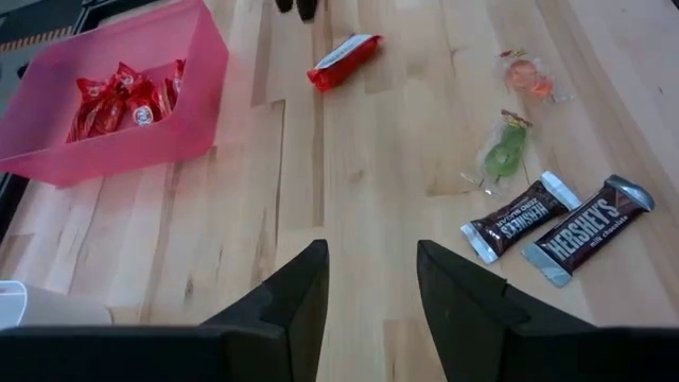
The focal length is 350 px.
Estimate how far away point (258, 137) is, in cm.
36.2
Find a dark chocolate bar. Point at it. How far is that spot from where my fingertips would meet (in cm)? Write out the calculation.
Where the fingertips would meet: pixel (374, 254), depth ≈ 11.0 cm
Dark chocolate bar: pixel (569, 244), depth ≈ 22.9 cm
Forward = object depth − fingertip depth = 22.9 − 11.0 = 11.9 cm
Right of the fingertips ≈ 14.2 cm
Down from the fingertips ≈ 1.5 cm
Straight-line distance = √(forward² + right² + down²) = √(11.9² + 14.2² + 1.5²) = 18.6 cm
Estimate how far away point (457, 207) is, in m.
0.269
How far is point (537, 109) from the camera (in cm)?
28.5
